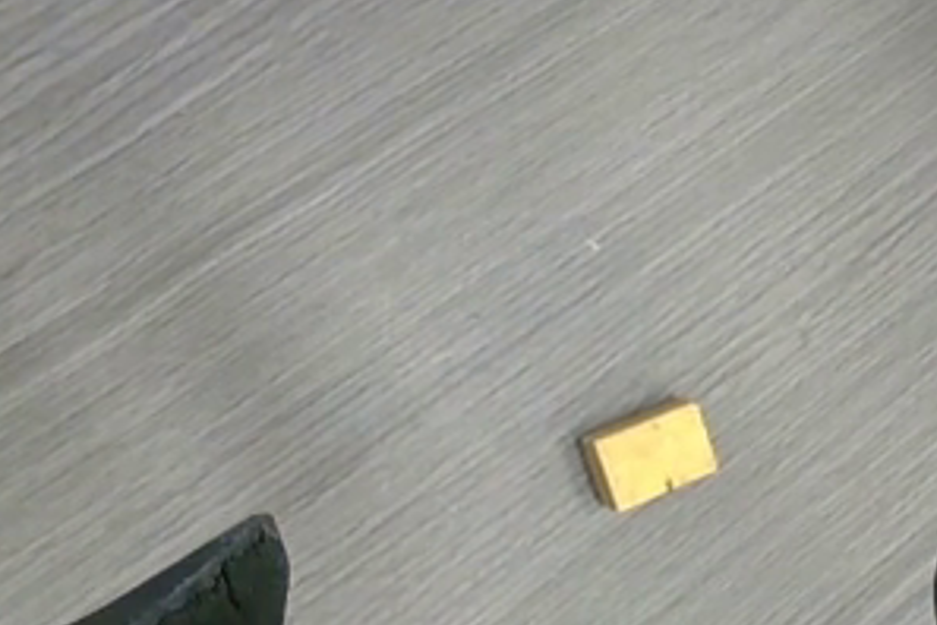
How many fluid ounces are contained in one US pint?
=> One US pint contains 16 US fluid ounces.
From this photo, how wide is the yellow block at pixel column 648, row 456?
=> ~2.3cm
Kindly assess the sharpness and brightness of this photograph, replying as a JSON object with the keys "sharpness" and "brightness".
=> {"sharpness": "slightly soft", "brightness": "moderate"}
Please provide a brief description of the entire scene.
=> A small yellow rectangular block rests on a grey, streaked surface resembling wood grain. The dark tip of what appears to be a gripper finger intrudes at the lower left, and a sliver of another dark object is visible at the right edge. The rest of the surface is largely empty.
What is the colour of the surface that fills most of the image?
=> Grey, with lighter streaks
